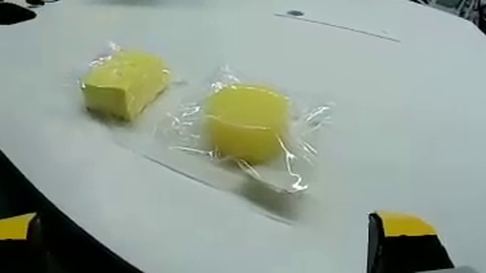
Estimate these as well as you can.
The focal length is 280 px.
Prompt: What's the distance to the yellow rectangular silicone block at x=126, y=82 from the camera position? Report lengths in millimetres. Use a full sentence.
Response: Relative to the camera, the yellow rectangular silicone block at x=126, y=82 sits at a depth of 295 millimetres.

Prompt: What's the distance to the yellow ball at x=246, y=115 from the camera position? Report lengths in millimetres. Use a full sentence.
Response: Relative to the camera, the yellow ball at x=246, y=115 sits at a depth of 239 millimetres.

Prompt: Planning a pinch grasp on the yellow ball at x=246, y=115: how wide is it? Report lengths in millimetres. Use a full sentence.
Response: The real width of the yellow ball at x=246, y=115 is roughly 70 millimetres.

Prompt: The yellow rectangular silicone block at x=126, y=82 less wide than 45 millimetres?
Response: no

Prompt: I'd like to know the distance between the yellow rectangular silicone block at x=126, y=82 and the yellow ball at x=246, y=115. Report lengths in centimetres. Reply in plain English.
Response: Straight-line distance, the yellow rectangular silicone block at x=126, y=82 to the yellow ball at x=246, y=115: 13.8 centimetres.

